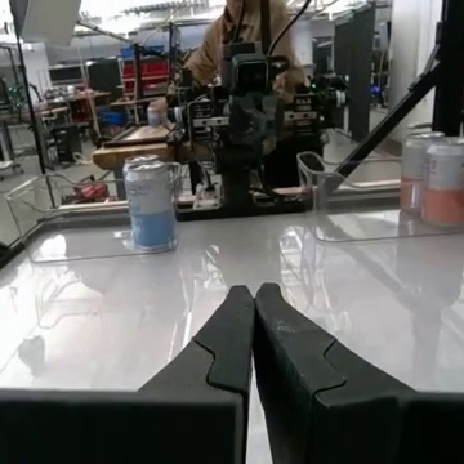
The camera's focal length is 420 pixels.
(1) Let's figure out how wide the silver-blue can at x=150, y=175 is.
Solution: roughly 6.5 cm
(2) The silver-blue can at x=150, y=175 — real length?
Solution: roughly 13.3 cm
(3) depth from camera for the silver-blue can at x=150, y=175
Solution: roughly 60.8 cm
